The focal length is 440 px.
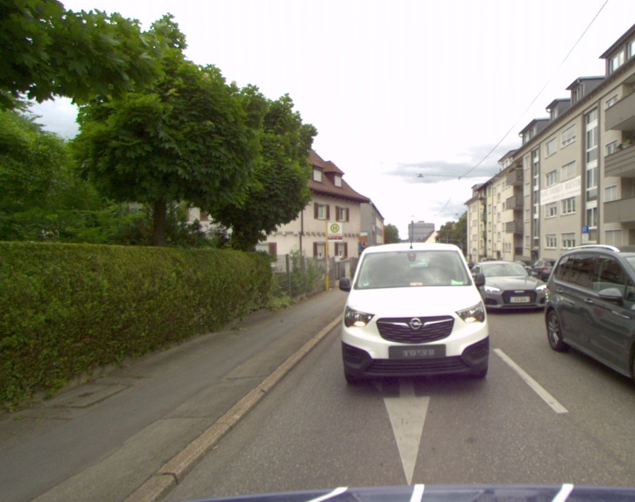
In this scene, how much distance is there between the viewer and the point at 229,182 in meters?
8.21

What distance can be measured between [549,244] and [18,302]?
38608 millimetres

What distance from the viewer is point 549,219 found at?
3561 centimetres

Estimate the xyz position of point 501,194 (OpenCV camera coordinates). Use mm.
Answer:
(25472, -7875, 56399)

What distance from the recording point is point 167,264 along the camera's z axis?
24.9 feet

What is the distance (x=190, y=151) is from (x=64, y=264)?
278cm

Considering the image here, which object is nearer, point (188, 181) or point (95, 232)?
point (188, 181)

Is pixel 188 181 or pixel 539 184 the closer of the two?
pixel 188 181

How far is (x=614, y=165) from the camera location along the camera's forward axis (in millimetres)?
22016

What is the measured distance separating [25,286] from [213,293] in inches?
156

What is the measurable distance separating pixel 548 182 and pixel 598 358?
37.4 metres

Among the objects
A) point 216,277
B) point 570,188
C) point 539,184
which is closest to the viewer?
point 216,277

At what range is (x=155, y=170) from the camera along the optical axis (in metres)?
7.36

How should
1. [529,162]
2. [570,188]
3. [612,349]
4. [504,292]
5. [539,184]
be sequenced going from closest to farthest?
1. [612,349]
2. [504,292]
3. [570,188]
4. [539,184]
5. [529,162]

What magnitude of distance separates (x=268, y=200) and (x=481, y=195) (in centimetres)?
6549

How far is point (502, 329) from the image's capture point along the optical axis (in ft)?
30.6

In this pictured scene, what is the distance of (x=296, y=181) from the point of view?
11.4m

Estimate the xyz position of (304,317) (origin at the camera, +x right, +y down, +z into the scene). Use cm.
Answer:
(-18, 186, 1259)

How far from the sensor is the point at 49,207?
11898 millimetres

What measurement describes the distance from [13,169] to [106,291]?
616cm

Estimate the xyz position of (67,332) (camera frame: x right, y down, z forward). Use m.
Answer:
(-2.52, 0.88, 5.43)

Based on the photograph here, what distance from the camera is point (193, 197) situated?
7.75 meters

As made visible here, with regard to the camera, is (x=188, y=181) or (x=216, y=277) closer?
(x=188, y=181)
